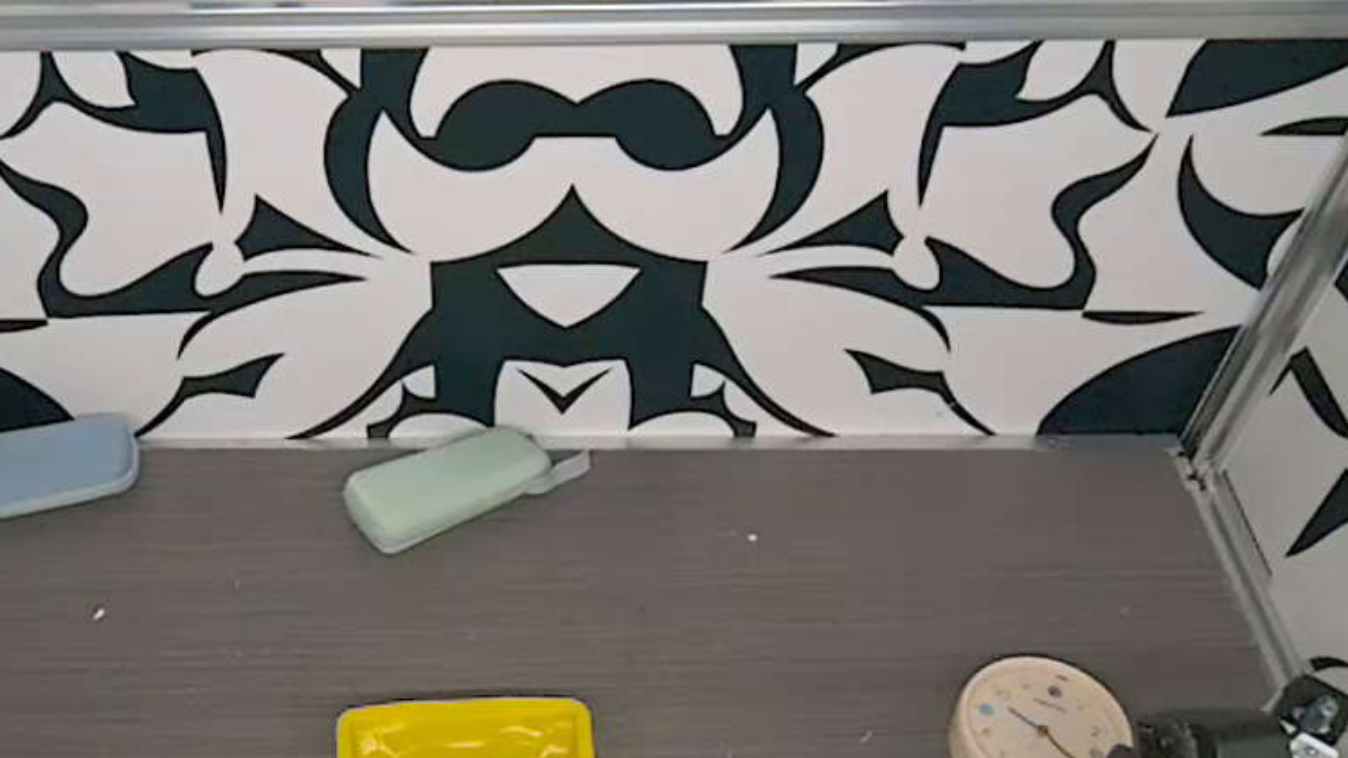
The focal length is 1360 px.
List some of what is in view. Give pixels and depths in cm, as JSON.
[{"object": "mint green rectangular case", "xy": [398, 506], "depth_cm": 116.4}]
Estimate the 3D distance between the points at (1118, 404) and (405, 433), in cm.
65.2
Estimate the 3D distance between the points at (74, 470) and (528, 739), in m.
0.47
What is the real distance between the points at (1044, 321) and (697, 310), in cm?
30.7
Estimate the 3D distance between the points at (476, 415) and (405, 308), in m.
0.13
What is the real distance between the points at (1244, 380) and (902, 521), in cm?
31.9
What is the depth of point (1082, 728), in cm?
101.3
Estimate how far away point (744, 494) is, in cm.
125.6
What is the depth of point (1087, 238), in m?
1.12
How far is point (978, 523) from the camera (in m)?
1.22
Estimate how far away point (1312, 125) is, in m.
1.04
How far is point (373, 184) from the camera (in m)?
1.08
